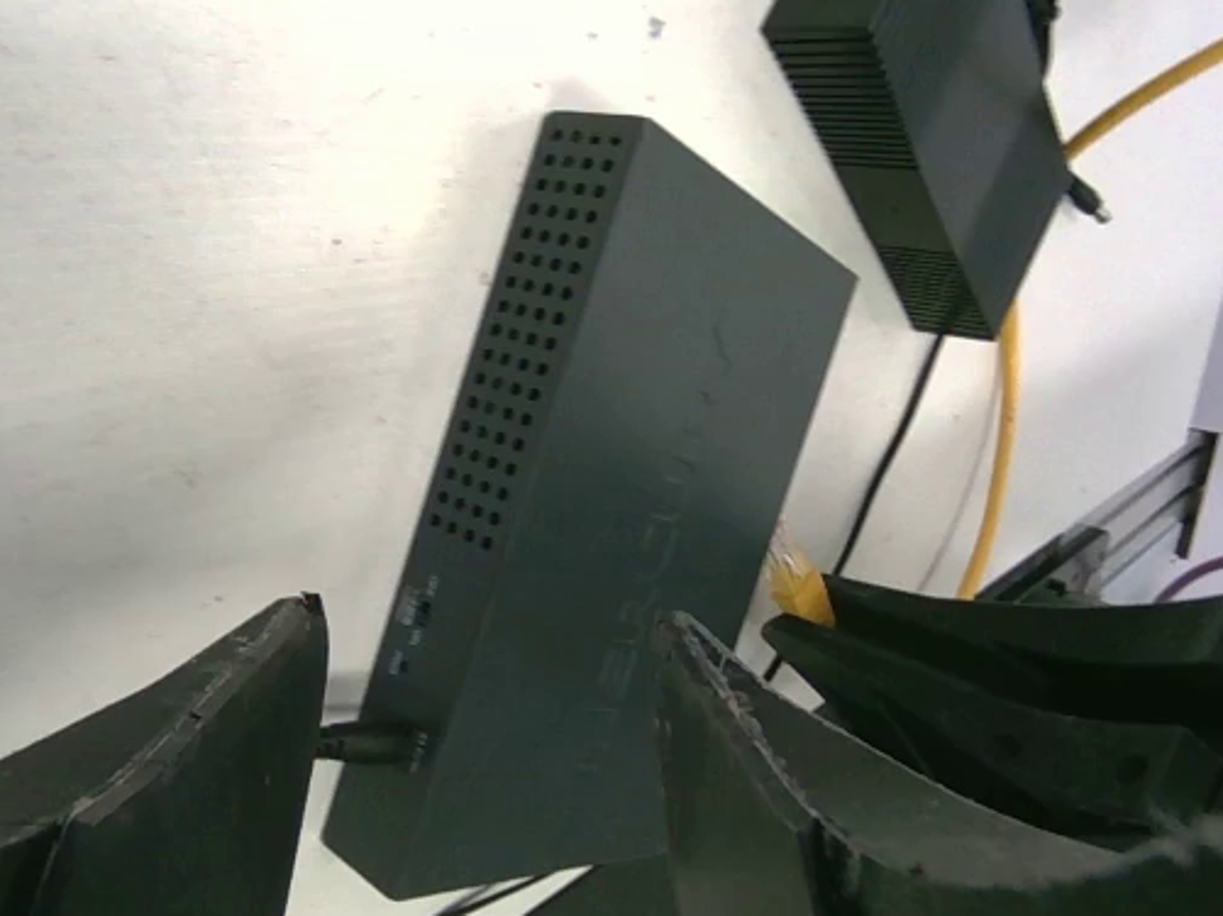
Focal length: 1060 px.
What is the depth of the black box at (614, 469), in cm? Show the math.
Physical size ≈ 15.6 cm
Opposite edges: (485, 881), (709, 167)
Apparent size = √((709 - 485)² + (881 - 167)²) = 748 px
Distance from the camera = focal length × physical size / apparent size = 1060 × 15.6 / 748 = 22.1 cm
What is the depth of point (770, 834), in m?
0.075
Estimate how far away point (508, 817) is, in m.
0.226
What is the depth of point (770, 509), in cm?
26.8
